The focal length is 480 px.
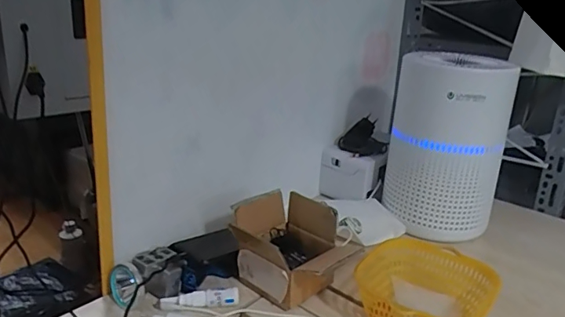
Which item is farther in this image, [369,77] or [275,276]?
[369,77]

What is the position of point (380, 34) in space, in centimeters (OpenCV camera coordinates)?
(22.6, -28.6, 109.6)

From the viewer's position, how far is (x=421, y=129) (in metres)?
0.83

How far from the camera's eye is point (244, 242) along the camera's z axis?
655 millimetres

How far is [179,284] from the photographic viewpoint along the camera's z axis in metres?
0.63

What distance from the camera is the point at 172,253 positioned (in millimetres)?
636

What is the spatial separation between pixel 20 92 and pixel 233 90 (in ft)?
1.83

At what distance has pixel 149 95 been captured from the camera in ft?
1.99

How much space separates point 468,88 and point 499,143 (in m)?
0.13

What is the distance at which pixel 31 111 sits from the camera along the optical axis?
1169 millimetres

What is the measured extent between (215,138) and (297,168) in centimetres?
26.4

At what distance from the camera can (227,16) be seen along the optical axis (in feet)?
2.38

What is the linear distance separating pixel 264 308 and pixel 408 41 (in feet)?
2.70

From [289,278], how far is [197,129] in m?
0.30

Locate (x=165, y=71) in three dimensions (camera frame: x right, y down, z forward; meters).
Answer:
(-0.152, -0.114, 0.624)

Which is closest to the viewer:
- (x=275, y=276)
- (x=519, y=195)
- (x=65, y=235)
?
(x=275, y=276)

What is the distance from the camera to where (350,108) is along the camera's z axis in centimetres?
106.0

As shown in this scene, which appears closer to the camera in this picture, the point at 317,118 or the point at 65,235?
the point at 317,118

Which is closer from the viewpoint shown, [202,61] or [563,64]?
[202,61]

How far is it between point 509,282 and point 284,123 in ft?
1.63

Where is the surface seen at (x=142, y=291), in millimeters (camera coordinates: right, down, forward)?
(-176, 167, 598)

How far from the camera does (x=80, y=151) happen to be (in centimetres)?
211.1

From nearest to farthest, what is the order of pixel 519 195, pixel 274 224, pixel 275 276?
pixel 275 276
pixel 274 224
pixel 519 195
